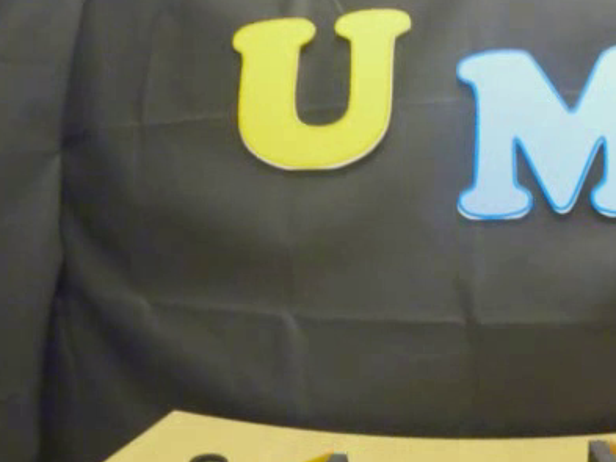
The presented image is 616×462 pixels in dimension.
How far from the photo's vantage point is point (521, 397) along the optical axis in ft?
2.595

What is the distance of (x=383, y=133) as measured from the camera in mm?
899

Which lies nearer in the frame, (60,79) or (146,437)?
(146,437)

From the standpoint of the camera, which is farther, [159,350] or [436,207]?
[159,350]

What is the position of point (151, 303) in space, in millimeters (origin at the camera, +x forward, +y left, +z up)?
(1036, 345, -170)

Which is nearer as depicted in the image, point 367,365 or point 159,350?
point 367,365

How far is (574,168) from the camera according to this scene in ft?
2.514

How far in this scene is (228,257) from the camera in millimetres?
983

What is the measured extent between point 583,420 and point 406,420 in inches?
13.01

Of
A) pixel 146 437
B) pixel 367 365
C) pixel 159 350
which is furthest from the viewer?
pixel 159 350

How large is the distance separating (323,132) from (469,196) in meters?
0.308

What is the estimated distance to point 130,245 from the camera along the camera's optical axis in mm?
1054

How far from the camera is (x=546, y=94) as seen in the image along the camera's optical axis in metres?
0.789

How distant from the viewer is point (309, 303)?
3.054 feet

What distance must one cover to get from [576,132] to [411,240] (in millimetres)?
369

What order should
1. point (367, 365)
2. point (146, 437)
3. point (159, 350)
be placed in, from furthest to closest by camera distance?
point (159, 350), point (367, 365), point (146, 437)

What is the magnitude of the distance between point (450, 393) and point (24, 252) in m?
0.964

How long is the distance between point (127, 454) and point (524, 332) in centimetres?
72.2

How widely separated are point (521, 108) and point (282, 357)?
692mm

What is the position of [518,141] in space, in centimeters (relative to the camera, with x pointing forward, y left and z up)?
(80.7, -36.1, 18.1)

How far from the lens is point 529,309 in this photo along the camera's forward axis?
31.17 inches

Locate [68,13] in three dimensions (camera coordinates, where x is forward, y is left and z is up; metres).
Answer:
(1.144, 0.710, 0.644)

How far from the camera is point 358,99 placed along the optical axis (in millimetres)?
916
